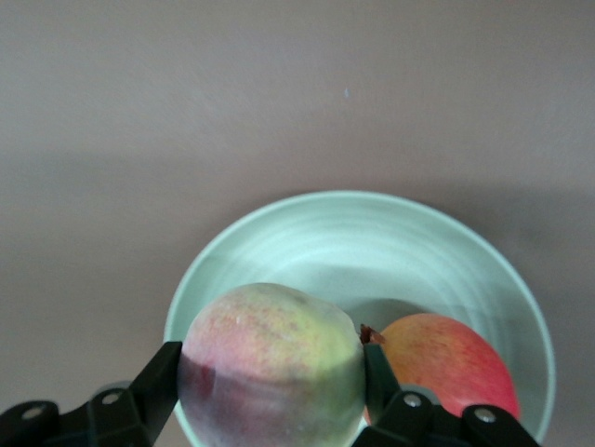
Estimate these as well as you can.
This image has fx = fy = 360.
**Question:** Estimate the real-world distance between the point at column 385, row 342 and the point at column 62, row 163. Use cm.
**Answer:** 23.9

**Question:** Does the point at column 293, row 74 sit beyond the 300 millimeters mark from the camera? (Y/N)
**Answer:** N

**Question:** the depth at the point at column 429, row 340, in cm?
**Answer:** 18.6

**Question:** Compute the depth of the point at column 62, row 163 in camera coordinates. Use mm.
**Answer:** 244

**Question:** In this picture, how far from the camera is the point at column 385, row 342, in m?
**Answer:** 0.197

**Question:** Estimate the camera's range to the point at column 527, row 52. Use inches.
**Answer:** 7.5

